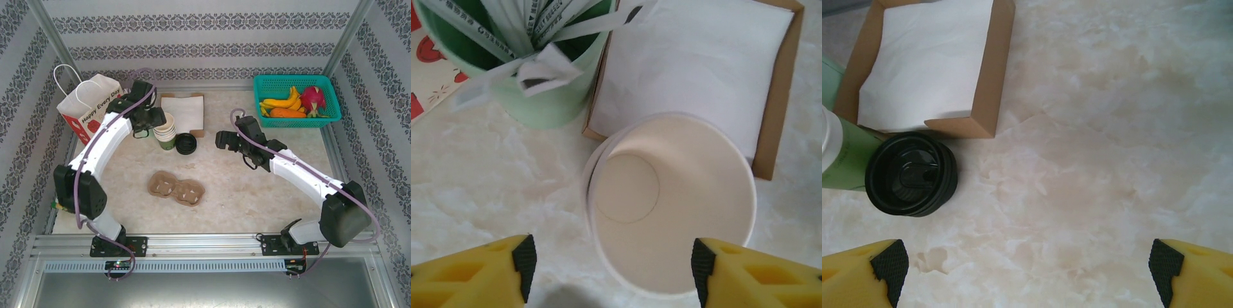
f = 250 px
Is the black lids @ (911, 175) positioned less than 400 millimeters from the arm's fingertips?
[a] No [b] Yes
[b]
